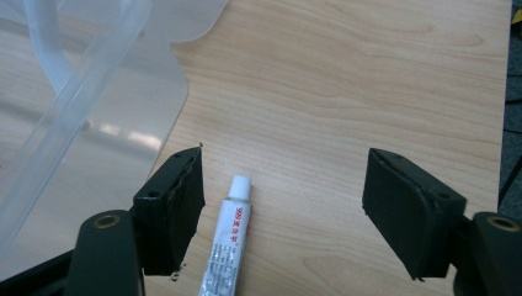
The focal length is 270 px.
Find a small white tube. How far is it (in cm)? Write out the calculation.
Pixel: (219, 278)
Opposite edges: (215, 234), (243, 240)
Size in the image = √((243 − 215)² + (240 − 234)²) = 29 px
Physical size ≈ 1.9 cm
Depth = focal length × physical size ÷ size in the image = 270 × 1.9 ÷ 29 = 17.7 cm
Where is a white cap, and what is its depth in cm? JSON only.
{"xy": [240, 188], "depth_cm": 18.5}
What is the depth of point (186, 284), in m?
0.183
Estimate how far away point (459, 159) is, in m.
0.200
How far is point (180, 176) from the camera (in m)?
0.080
